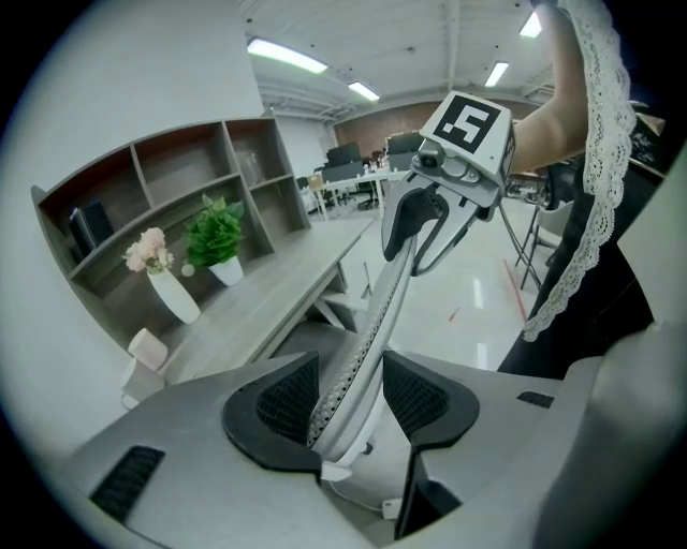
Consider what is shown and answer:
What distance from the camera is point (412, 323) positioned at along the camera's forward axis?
1.018m

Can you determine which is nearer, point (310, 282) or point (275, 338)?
point (275, 338)

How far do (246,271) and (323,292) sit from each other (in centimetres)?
32.3

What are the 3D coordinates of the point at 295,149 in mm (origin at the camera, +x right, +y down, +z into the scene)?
(-1327, -3352, 3602)

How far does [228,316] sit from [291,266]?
24.2 centimetres

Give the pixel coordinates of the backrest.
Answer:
[370, 323]

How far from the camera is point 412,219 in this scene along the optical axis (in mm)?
201

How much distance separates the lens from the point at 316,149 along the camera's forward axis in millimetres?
4132

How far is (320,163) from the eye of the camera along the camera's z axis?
436.0 cm

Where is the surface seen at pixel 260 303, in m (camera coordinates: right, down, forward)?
(-0.221, 0.077, 0.389)

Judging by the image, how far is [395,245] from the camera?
0.187 m

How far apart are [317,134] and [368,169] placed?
3.331 metres

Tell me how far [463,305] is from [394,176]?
6.823 ft

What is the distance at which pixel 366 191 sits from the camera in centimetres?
350.7

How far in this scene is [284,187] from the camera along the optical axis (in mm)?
715

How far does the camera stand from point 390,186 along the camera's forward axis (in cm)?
249.0

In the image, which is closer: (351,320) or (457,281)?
(351,320)

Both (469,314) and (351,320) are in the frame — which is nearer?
(351,320)
